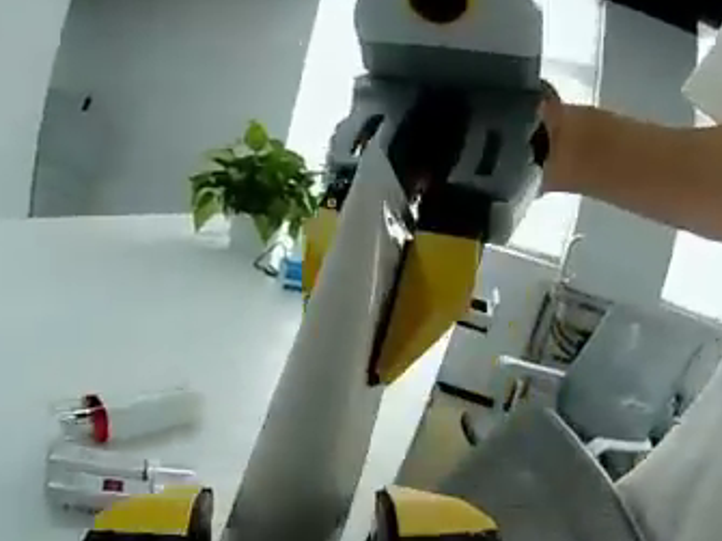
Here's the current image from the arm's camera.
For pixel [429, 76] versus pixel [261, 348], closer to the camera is pixel [429, 76].
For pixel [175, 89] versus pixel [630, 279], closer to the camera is pixel [630, 279].
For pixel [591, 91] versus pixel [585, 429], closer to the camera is pixel [585, 429].
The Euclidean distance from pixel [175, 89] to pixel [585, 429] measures 3.0 m.
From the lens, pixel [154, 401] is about 0.4 m away.
